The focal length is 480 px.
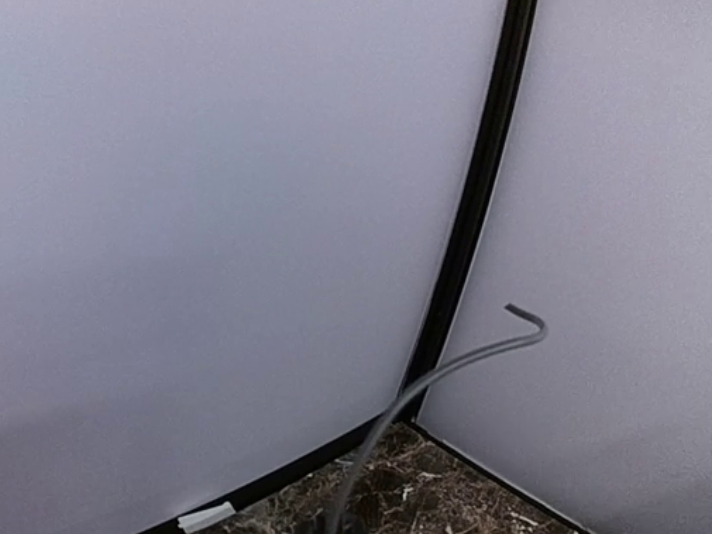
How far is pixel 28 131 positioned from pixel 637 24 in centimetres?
62.4

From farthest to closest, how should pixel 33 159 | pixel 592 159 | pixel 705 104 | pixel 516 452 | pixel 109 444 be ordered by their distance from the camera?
pixel 516 452
pixel 592 159
pixel 705 104
pixel 109 444
pixel 33 159

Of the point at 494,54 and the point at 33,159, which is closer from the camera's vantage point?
the point at 33,159

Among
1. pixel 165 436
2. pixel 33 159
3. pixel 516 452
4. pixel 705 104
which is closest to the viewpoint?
pixel 33 159

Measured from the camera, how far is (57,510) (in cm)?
31.2

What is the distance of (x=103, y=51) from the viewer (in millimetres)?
236

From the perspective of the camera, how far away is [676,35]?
1.460 ft

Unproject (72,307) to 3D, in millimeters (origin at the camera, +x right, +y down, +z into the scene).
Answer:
(-186, 26, 280)

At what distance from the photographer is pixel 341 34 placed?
375mm

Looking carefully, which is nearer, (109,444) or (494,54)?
(109,444)

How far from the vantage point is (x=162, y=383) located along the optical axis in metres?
0.364

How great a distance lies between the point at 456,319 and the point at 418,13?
1.380 ft

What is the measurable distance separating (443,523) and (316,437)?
192mm

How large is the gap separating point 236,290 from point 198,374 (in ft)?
0.262

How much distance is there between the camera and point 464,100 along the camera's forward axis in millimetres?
560

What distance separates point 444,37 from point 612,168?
0.828 ft

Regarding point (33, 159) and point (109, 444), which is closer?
point (33, 159)

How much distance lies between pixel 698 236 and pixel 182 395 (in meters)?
0.570

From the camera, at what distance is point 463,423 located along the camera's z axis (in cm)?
69.2

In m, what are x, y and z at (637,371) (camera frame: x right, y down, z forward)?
(0.352, 0.125, 0.523)

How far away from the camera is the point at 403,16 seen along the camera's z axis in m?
0.423

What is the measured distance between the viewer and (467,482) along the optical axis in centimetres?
56.7

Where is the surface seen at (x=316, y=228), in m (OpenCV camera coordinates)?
(-0.036, -0.035, 0.441)
